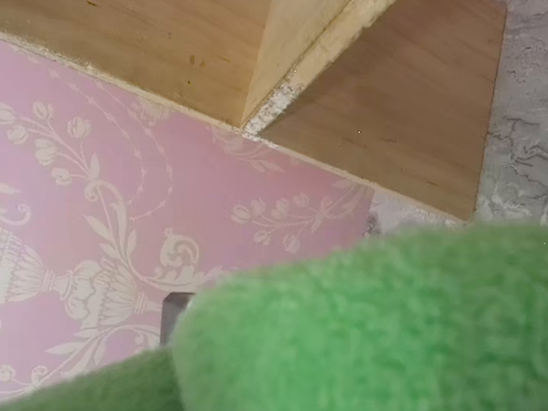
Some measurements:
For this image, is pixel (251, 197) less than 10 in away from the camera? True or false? False
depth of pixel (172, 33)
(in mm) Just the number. 404
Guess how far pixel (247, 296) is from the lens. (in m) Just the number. 0.061
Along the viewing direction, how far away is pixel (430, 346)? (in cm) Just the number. 5.2
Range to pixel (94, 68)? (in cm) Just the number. 38.3
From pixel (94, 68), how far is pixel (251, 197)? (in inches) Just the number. 13.2
